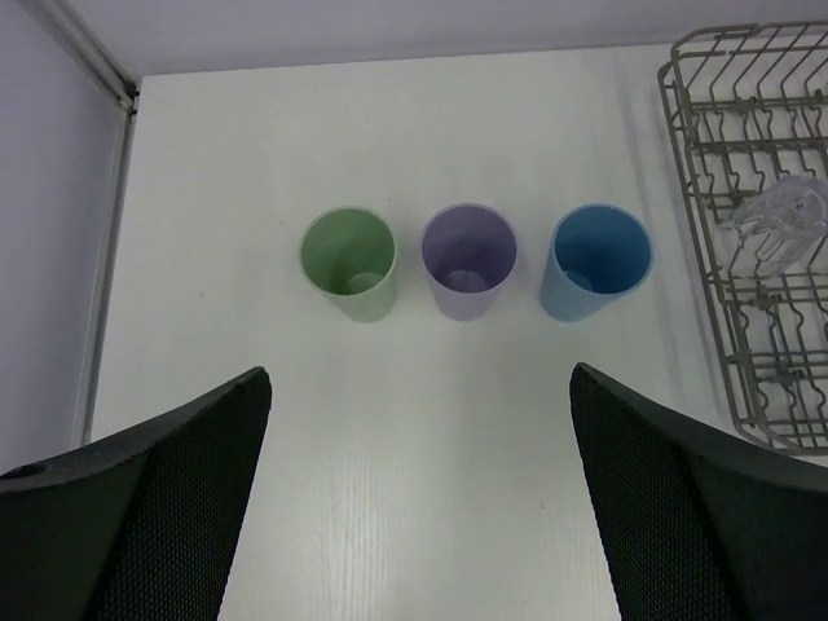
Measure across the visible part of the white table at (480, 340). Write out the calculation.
Actual size ≈ 66.2 cm
Opposite edges: (101, 360), (707, 329)
Size in the image = √((707 − 101)² + (360 − 329)²) = 607 px
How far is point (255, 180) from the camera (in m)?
0.61
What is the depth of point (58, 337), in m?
0.56
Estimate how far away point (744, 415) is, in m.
0.51
